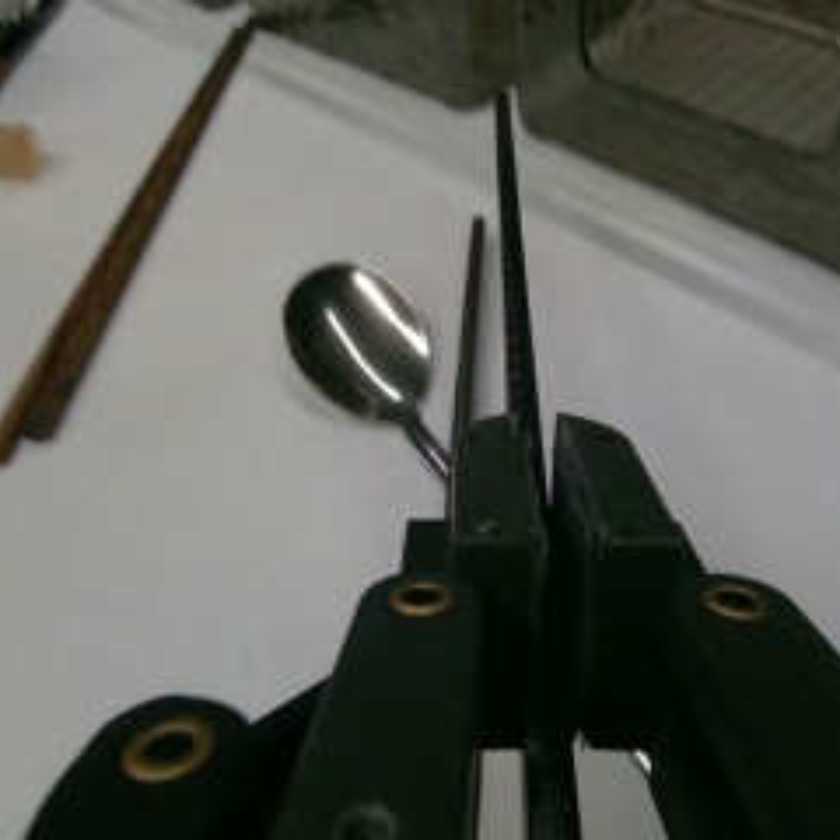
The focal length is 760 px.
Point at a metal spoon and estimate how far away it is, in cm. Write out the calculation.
Position in the image: (351, 323)
Opposite edges: (347, 408), (422, 333)
Size in the image = sqrt((422 - 347)^2 + (408 - 333)^2) = 106 px
Physical size: about 2.9 cm
Distance from the camera = focal length * physical size / size in the image = 760 * 2.9 / 106 = 20.8 cm
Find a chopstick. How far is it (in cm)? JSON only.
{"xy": [33, 411], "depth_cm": 21.6}
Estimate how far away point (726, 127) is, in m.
0.211
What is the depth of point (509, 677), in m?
0.075
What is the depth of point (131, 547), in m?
0.186
